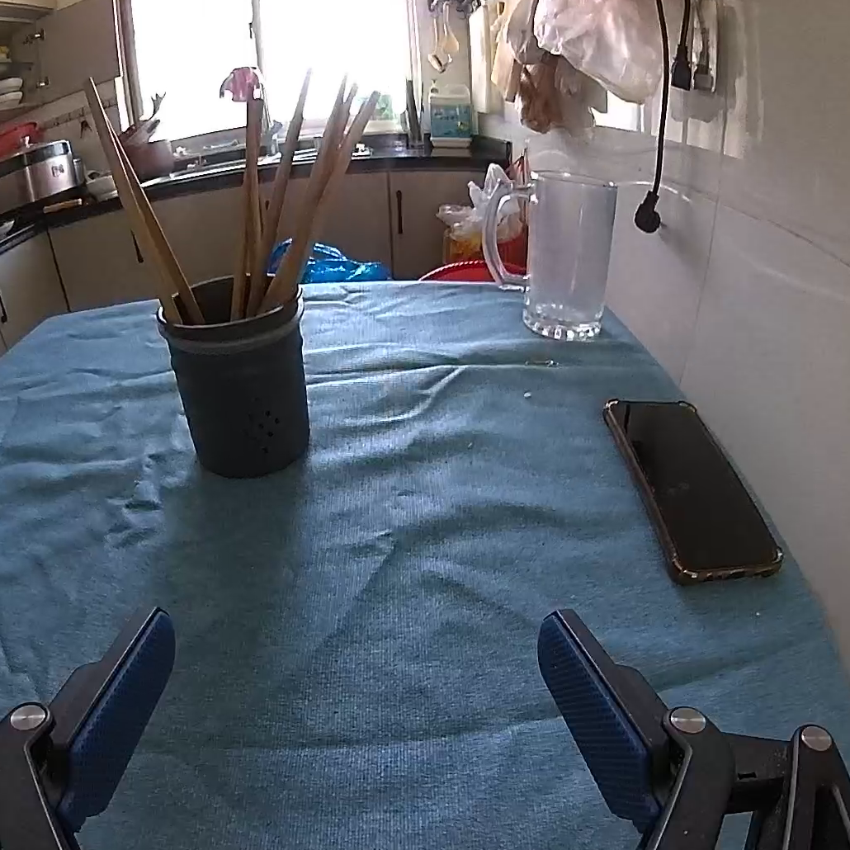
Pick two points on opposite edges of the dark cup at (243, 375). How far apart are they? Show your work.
Real size ≈ 7.1 cm
Opposite edges: (180, 394), (302, 358)
Size in pixels = sqrt((302 - 180)^2 + (394 - 358)^2) = 127 px
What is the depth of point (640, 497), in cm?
26.6
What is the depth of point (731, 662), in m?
0.178
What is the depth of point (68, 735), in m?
0.065
